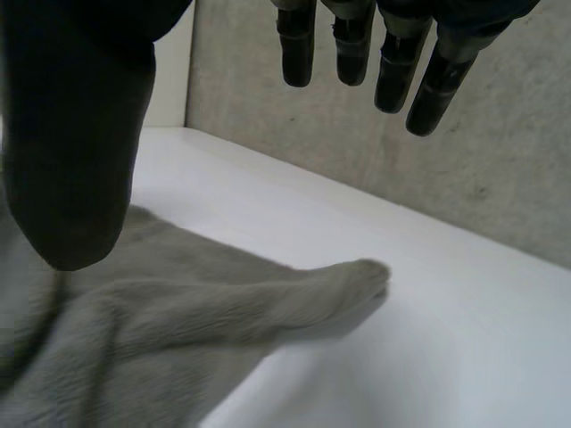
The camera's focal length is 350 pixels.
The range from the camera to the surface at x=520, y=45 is 53.5 cm.
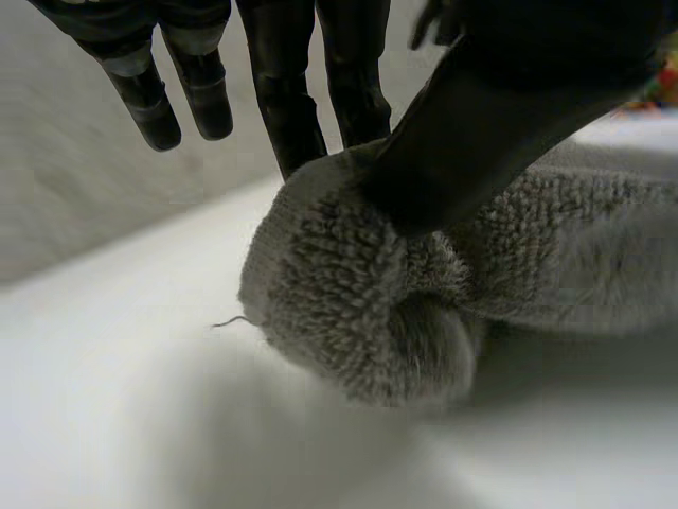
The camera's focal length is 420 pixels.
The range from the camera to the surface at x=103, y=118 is 56.4 cm.
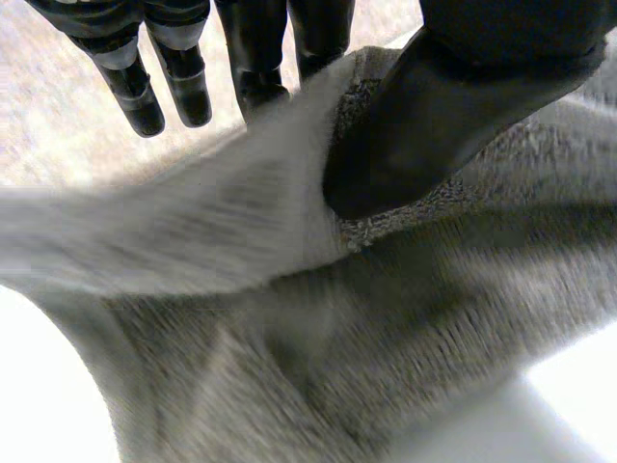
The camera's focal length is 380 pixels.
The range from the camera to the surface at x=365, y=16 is 64.0 cm.
